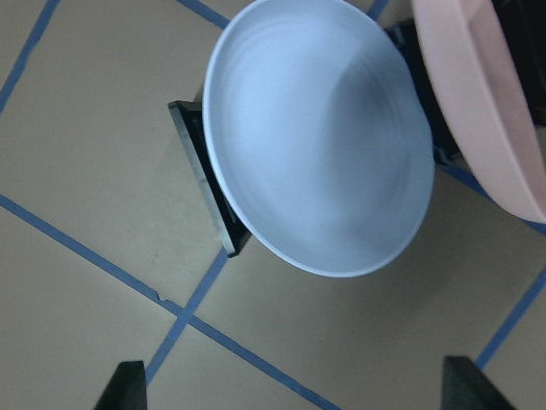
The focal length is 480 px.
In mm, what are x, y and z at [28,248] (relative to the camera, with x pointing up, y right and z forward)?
(-39, -216, 420)

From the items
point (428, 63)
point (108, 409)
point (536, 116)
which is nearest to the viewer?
point (108, 409)

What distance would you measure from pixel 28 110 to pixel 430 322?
15.35 inches

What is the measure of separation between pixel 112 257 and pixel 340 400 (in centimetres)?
23.8

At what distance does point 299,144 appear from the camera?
361 mm

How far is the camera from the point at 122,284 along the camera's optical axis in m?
0.423

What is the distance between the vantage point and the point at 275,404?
0.437 meters

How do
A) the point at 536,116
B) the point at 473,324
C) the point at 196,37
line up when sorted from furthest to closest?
the point at 473,324 > the point at 196,37 > the point at 536,116

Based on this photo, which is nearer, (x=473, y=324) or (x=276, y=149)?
(x=276, y=149)

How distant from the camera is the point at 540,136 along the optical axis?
0.395m

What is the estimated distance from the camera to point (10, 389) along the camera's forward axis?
1.446ft

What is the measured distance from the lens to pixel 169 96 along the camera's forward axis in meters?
0.397

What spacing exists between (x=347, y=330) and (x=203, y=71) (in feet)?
0.829

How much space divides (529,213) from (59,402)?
1.370ft

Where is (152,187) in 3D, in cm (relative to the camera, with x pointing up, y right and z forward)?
(1.5, -10.3, 40.9)

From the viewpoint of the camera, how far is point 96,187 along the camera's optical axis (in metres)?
0.411

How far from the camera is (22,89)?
400mm

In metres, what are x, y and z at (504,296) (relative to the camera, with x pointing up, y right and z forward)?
(-0.077, 0.196, 0.417)

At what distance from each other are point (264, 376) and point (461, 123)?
29.0 cm

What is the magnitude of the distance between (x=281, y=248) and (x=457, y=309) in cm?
19.1

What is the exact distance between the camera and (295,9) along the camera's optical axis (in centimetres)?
32.8

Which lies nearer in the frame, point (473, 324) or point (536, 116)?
point (536, 116)
